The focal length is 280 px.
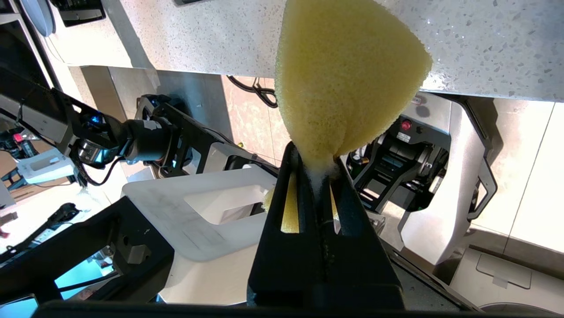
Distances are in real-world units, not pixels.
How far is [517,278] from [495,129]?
521 mm

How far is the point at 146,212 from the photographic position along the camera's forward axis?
0.888ft

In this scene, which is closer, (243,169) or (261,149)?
(243,169)

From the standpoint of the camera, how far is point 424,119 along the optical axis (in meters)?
0.832

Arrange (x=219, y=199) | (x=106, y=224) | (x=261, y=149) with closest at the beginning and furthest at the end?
(x=106, y=224) < (x=219, y=199) < (x=261, y=149)

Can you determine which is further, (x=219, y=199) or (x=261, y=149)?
(x=261, y=149)

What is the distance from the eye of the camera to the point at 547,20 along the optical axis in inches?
6.99

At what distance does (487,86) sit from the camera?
211 mm

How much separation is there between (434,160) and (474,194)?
164mm

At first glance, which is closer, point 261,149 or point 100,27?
point 100,27

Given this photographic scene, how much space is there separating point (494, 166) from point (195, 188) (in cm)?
104.1

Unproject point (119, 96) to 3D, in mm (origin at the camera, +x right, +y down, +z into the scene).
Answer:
(-1803, -690, 3140)

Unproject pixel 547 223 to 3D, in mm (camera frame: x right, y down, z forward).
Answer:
(880, 216, 933)

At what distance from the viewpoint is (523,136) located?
34.79 inches

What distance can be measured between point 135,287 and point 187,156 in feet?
1.322

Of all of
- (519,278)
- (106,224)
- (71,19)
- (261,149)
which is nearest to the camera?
(106,224)

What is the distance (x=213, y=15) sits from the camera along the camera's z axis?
1.257 ft

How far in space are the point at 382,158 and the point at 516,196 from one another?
0.472 meters

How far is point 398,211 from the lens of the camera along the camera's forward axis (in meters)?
1.070

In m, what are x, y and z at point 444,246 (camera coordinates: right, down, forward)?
(0.542, 0.293, 0.943)

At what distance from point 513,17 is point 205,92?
6.519ft

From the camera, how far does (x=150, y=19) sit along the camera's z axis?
49.5 centimetres

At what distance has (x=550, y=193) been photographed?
896 mm
